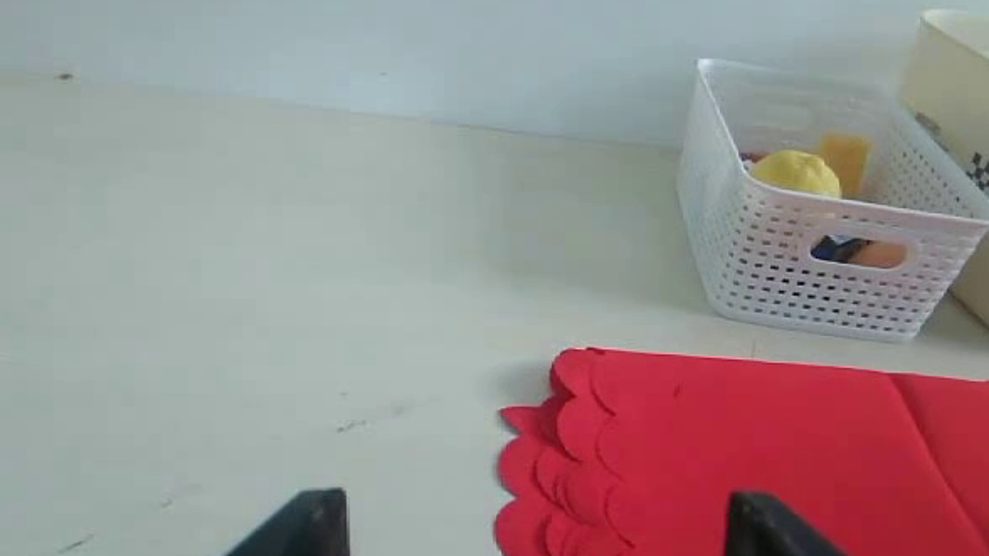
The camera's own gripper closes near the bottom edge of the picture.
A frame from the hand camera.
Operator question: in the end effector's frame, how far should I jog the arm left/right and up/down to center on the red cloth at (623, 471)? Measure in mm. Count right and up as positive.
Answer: (37, -116)
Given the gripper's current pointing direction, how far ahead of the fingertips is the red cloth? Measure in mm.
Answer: 221
